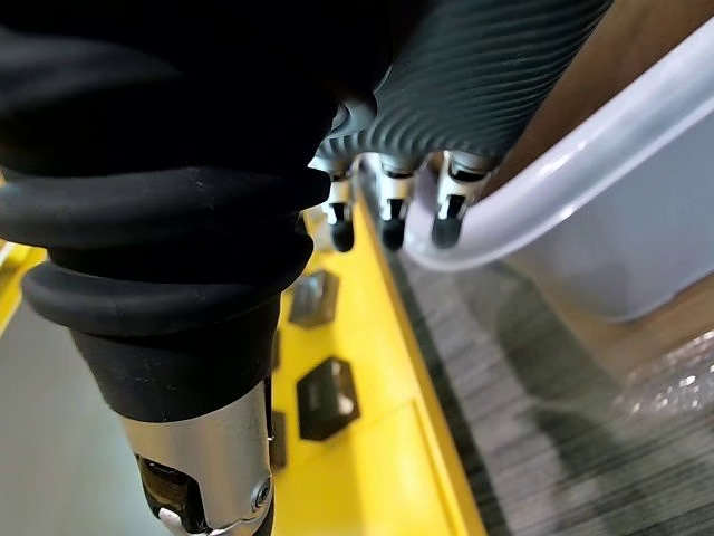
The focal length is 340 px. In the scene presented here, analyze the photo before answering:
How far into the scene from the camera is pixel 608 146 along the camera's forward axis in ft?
0.612

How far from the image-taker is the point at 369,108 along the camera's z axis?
7.2 cm

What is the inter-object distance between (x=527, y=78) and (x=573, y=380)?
0.591m

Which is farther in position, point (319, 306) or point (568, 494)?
point (319, 306)

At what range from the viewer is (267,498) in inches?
4.14

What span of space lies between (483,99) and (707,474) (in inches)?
23.20

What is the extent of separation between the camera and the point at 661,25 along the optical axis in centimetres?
20.1

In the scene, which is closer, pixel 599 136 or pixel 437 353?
pixel 599 136

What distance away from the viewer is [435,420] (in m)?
0.506

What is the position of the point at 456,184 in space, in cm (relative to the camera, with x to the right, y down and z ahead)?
(4.6, -4.0, 14.1)

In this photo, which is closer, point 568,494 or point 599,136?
point 599,136

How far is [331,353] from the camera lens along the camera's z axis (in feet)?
2.177

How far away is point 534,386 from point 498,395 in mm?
64

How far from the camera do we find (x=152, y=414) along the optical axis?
7.4 centimetres

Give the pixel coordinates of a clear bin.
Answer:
(580, 156)

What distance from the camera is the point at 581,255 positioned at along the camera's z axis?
290 millimetres

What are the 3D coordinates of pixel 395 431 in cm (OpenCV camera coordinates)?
(7.3, 22.3, 50.9)

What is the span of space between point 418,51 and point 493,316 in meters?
0.668
